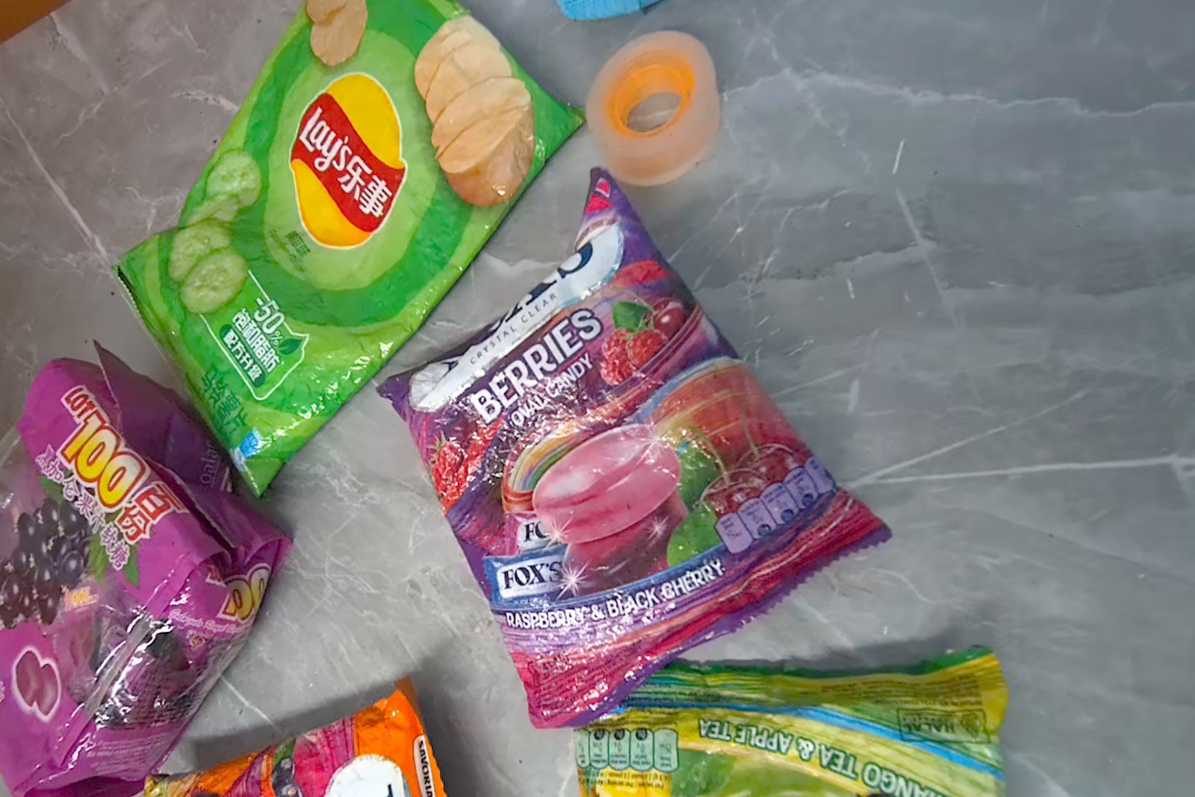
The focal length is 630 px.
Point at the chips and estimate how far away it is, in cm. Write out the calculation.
Position in the image: (338, 195)
Edge pixels: (186, 381), (473, 16)
Size in pixels = √((473 - 186)² + (381 - 16)²) = 464 px
True size ≈ 21.0 cm
Distance = focal length · true size / size in pixels = 630 · 21.0 / 464 = 28.5 cm
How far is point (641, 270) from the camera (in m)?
0.220
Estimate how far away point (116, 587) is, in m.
0.258
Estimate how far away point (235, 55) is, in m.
0.385
